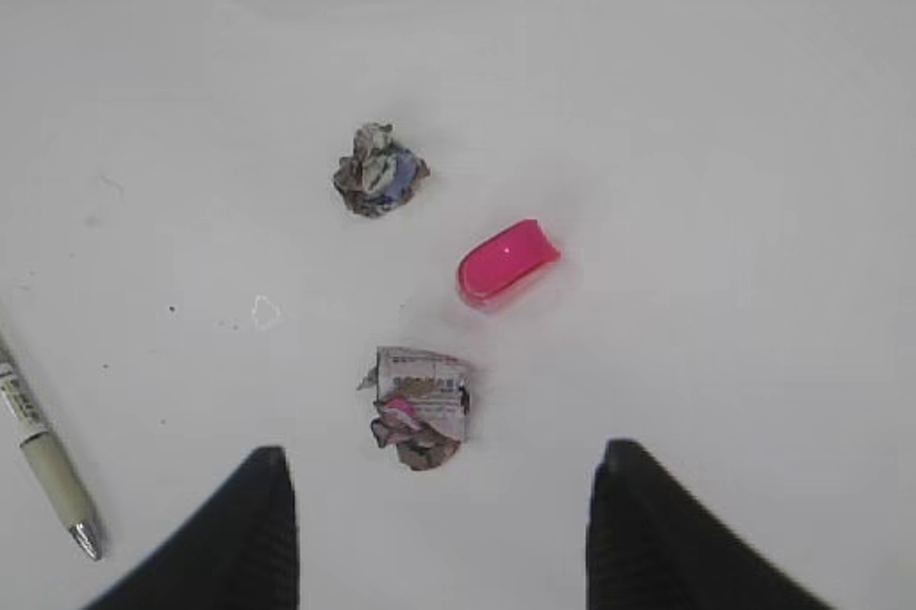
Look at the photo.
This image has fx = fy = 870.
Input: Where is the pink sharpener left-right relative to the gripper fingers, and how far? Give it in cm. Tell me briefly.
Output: For the pink sharpener: 2.9 cm to the right.
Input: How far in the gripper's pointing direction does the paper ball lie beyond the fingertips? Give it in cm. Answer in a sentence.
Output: The paper ball is 16.9 cm ahead.
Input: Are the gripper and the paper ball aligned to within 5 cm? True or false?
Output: False.
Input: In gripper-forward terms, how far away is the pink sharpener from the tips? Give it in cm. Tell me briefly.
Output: The pink sharpener: 18.8 cm.
